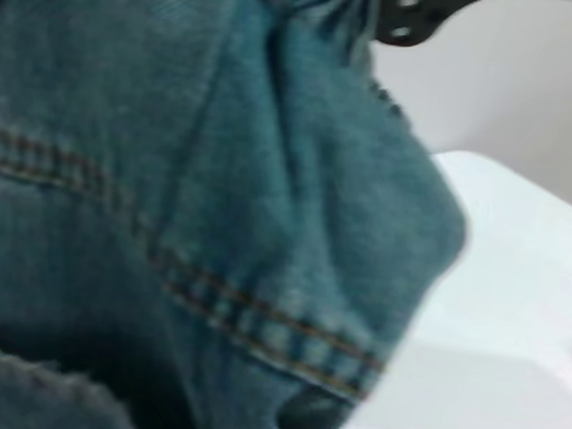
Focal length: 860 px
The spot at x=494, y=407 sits 17.1 inches from the camera.
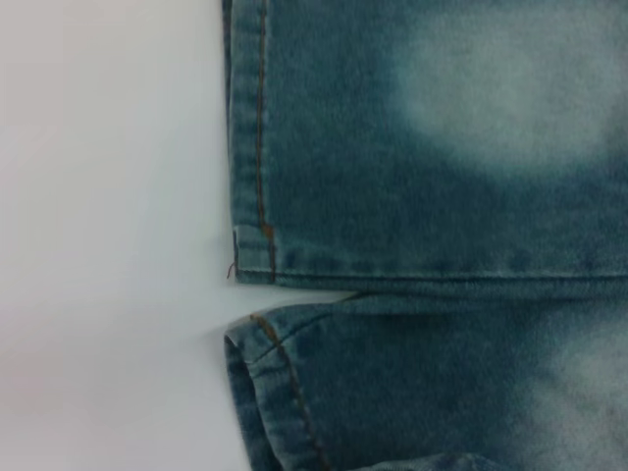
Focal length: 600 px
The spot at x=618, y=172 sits 10.6 inches from the camera.
